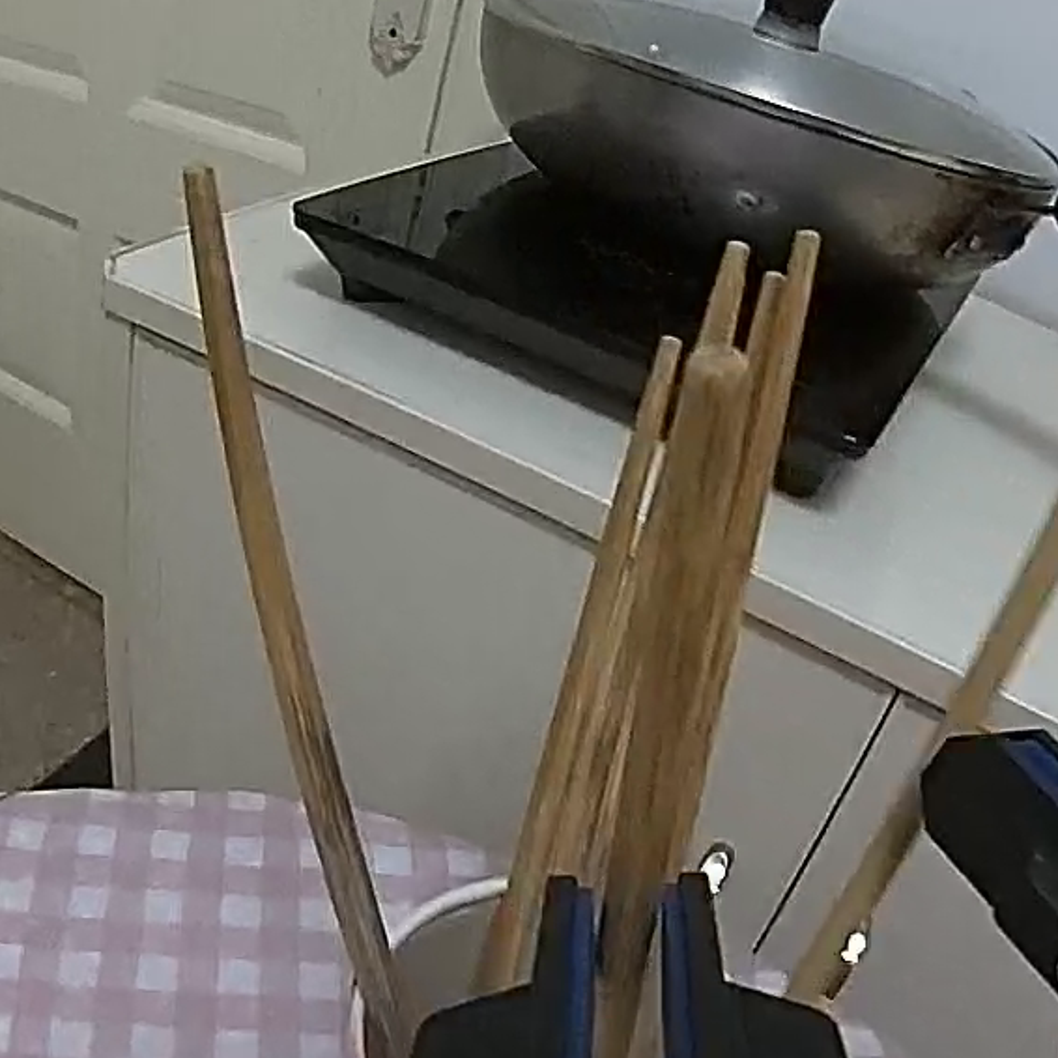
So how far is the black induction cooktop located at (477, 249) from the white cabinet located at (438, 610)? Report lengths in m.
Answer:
0.162 meters
